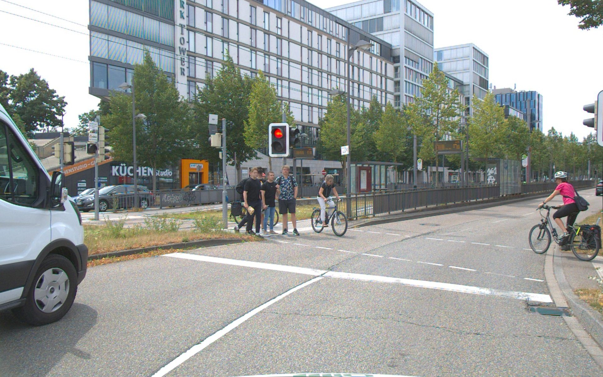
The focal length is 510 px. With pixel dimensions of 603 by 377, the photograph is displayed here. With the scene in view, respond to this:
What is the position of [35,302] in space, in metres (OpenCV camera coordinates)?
(-2.67, 1.10, 5.00)

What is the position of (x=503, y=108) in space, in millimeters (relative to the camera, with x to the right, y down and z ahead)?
(13505, -5012, 34664)

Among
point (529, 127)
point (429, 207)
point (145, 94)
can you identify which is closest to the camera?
point (429, 207)

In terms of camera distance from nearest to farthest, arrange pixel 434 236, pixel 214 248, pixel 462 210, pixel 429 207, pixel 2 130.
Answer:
pixel 2 130 → pixel 214 248 → pixel 434 236 → pixel 429 207 → pixel 462 210

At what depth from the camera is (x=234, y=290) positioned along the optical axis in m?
6.94

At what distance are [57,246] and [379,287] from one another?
168 inches

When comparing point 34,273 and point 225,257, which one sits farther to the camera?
point 225,257

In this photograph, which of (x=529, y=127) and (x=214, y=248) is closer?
(x=214, y=248)

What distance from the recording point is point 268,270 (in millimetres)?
8625

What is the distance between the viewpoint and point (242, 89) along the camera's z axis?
46.3 m

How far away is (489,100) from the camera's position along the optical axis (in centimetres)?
3509

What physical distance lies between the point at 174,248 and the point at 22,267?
5845 mm

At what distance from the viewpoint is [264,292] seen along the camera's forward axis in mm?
7010

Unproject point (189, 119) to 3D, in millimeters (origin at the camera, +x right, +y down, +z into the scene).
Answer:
(-9563, -5164, 41440)

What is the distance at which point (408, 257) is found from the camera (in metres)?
10.5

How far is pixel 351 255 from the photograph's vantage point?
10625mm

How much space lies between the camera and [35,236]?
4923mm

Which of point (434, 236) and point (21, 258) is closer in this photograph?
point (21, 258)

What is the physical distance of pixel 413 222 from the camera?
1942 cm

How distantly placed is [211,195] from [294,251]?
19923mm

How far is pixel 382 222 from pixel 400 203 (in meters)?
3.46

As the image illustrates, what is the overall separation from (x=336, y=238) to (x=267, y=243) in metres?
2.34

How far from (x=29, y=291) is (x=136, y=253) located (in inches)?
188
